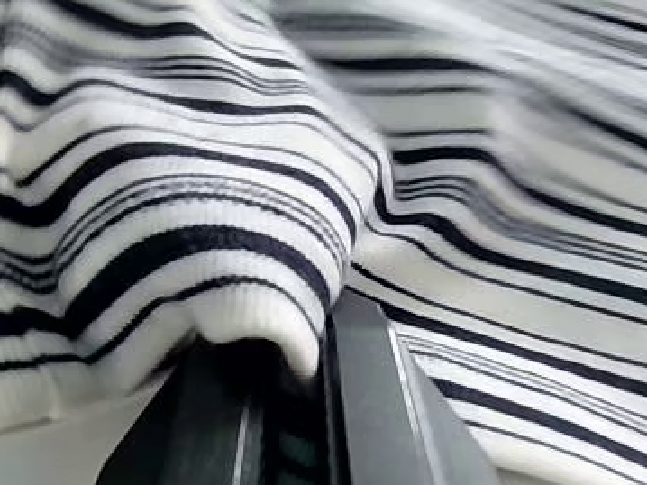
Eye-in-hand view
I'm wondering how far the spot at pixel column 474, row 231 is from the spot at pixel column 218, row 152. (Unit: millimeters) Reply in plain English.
The spot at pixel column 218, row 152 and the spot at pixel column 474, row 231 sit about 53 mm from each other.
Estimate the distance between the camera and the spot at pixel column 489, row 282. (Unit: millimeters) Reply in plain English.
From the lens, the spot at pixel column 489, row 282 is about 110 mm away.
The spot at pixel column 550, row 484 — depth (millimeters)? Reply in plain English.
The camera is separated from the spot at pixel column 550, row 484 by 86 mm.
